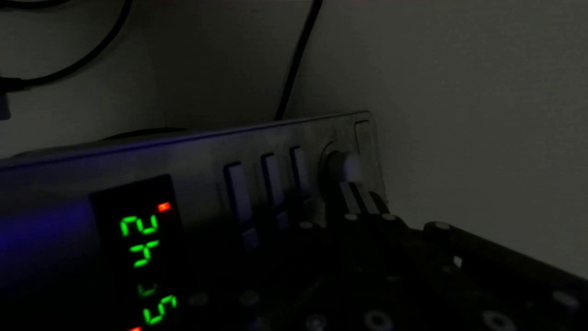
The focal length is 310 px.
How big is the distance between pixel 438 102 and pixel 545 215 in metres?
0.10

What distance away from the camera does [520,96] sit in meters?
0.21

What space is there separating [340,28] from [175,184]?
0.724ft

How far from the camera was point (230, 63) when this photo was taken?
35.4 centimetres

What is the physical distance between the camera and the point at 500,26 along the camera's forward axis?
0.678 feet

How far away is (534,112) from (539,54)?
0.118ft

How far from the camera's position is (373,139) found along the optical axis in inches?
9.81

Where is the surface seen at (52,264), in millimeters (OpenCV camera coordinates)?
(-60, 25, 80)

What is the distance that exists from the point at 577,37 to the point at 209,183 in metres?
0.23

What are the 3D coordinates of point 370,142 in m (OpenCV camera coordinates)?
(0.063, -0.018, 0.245)

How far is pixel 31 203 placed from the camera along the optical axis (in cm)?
7.7

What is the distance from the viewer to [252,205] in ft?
0.45

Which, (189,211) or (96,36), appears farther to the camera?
(96,36)

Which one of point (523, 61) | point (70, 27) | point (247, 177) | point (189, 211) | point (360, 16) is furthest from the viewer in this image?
point (70, 27)

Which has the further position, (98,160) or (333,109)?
(333,109)

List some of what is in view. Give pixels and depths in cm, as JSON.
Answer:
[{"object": "display", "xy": [137, 276], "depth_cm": 9.7}, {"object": "oven", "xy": [201, 160], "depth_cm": 11.7}]

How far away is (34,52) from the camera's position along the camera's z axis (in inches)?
13.40

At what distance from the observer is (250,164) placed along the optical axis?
13.7 cm
